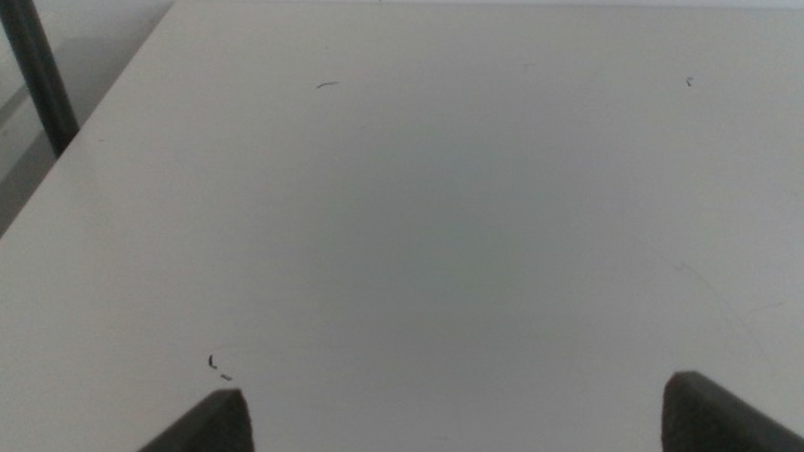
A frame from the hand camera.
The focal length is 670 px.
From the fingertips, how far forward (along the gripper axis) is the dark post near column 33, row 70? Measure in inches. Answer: It's 12.1 in.
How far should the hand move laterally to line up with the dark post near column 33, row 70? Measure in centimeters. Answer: 23.9 cm to the left.
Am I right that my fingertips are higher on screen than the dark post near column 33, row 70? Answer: No.
